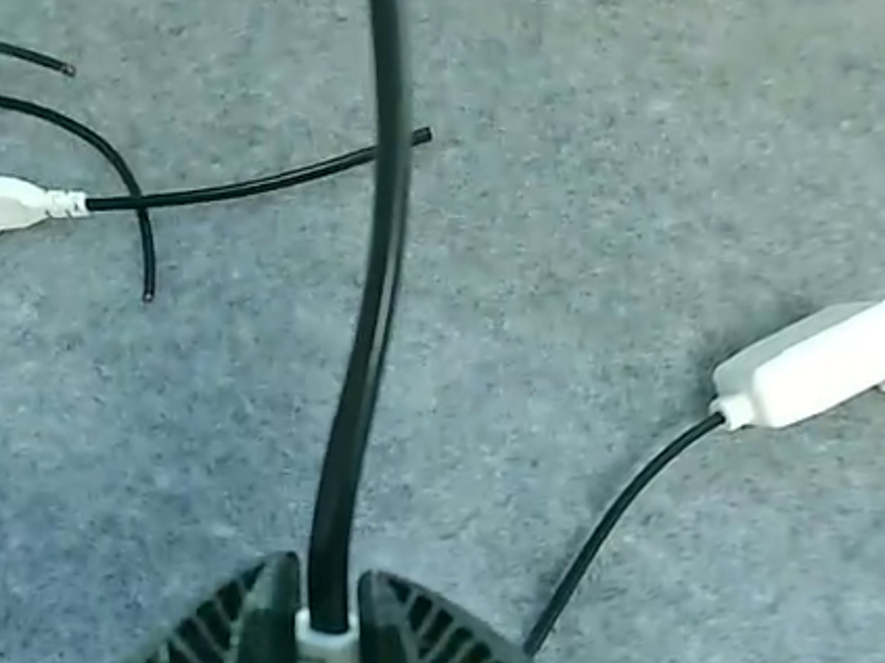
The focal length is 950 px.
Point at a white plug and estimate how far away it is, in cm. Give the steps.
Position in the image: (848, 348)
Edges: (791, 327), (829, 408)
Size in the image = √((829 − 791)² + (408 − 327)²) = 89 px
Actual size ≈ 2.8 cm
Distance from the camera = focal length × actual size / size in the image = 950 × 2.8 / 89 = 29.9 cm
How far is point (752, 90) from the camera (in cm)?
37.8
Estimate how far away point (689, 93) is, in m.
0.38
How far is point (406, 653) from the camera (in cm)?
11.3
